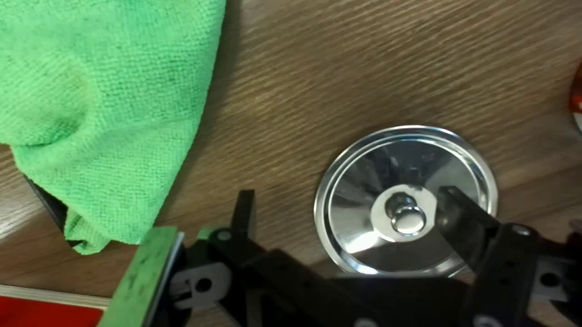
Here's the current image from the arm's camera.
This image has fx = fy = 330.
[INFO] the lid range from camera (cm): 17.6
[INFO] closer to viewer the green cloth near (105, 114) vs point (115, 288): green cloth near (105, 114)
